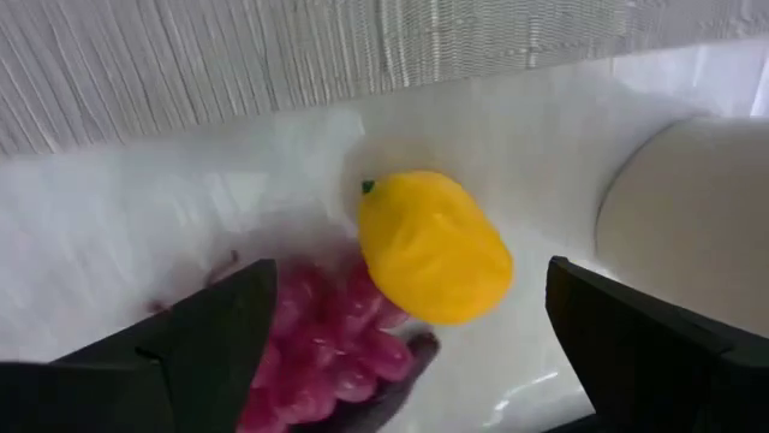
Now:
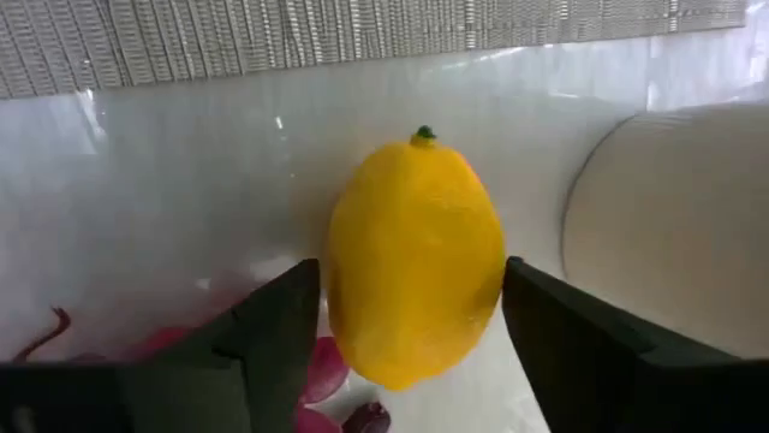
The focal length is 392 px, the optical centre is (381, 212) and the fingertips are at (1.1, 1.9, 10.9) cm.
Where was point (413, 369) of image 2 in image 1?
[460, 310]
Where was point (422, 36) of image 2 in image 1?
[489, 60]
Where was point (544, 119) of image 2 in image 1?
[594, 120]
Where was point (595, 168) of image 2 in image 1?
[634, 169]
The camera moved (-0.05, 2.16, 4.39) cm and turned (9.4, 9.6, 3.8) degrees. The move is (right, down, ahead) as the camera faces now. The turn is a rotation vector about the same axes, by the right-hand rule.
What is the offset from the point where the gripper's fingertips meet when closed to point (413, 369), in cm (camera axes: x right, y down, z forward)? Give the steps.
In image 1: (460, 310)
Lens distortion: small
With the camera's turn undone = (460, 310) rotated by (-9.4, -9.6, -3.8) degrees = (404, 375)
Shift in x = 404 - 413 = -9 px, too small to triangulate
Depth by eye ≈ 9.9 cm
Right of the camera = (x - centre x) * depth / focal length = (413 - 381) * 9.9 / 392 = 0.8 cm
Down from the camera = (y - centre y) * depth / focal length = (369 - 212) * 9.9 / 392 = 4.0 cm
Offset = (right, down, depth) - fingertips = (0.8, 4.0, 9.9) - (1.1, 1.9, 10.9) = (-0.3, 2.1, -1.0) cm
Between the fingers? maybe
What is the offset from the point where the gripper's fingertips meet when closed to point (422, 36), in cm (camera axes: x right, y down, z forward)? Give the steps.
In image 1: (489, 60)
Lens distortion: small
With the camera's turn undone = (489, 60) rotated by (-9.4, -9.6, -3.8) degrees = (410, 129)
Shift in y = 129 - 36 = 93 px
Pixels from centre = 129 - 212 = -83 px
Depth = (focal length * move down - pixels from centre * move ahead) / shift = (392 * 2.16 - (-83) * 4.39) / 93 = (846.72 - (-364.37)) / 93 = 1211.09 / 93 = 13.0 cm
Right of the camera = (x - centre x) * depth / focal length = (422 - 381) * 13.0 / 392 = 1.4 cm
Down from the camera = (y - centre y) * depth / focal length = (36 - 212) * 13.0 / 392 = -5.8 cm
Offset = (right, down, depth) - fingertips = (1.4, -5.8, 13.0) - (1.1, 1.9, 10.9) = (0.3, -7.7, 2.1) cm
Between the fingers? no
